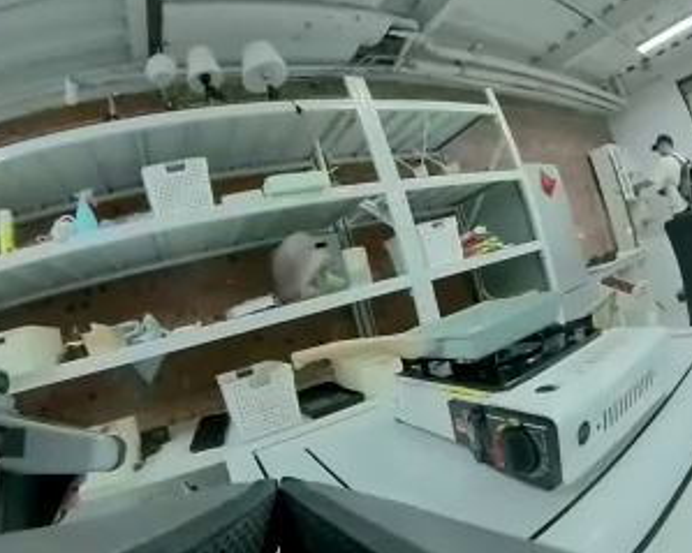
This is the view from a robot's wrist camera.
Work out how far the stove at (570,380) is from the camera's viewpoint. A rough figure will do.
31 centimeters
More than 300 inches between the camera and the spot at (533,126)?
no
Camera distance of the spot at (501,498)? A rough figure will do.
29 centimeters
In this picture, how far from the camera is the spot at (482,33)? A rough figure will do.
287 centimeters
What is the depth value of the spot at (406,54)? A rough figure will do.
234 centimeters
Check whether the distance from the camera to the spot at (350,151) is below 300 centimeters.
yes
